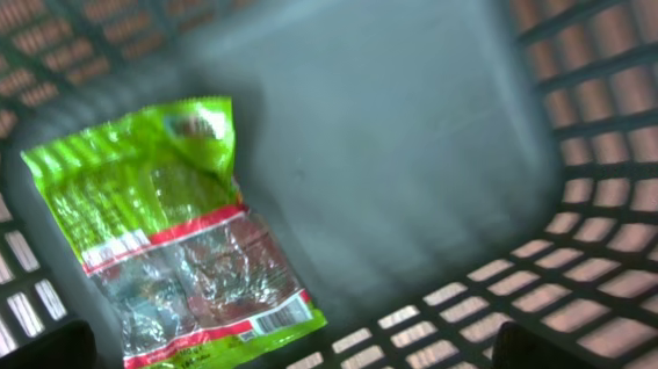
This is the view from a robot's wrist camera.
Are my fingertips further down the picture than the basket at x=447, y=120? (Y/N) Y
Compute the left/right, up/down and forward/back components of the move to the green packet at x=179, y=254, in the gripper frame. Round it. Left by 7 cm; down by 6 cm; forward by 13 cm
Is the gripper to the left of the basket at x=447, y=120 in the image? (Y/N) Y
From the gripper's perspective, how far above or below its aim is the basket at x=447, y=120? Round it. Up by 1 cm
